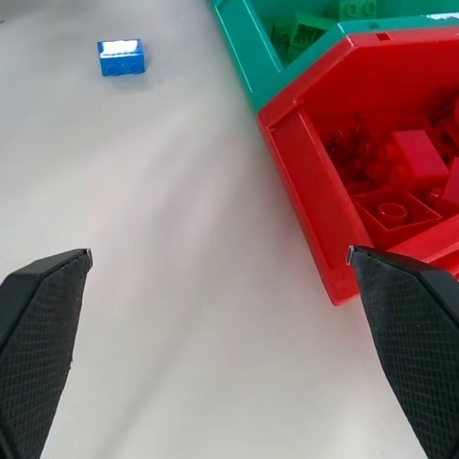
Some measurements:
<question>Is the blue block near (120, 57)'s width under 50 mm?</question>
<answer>Yes.</answer>
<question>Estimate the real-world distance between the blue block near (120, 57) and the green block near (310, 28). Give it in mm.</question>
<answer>138 mm.</answer>
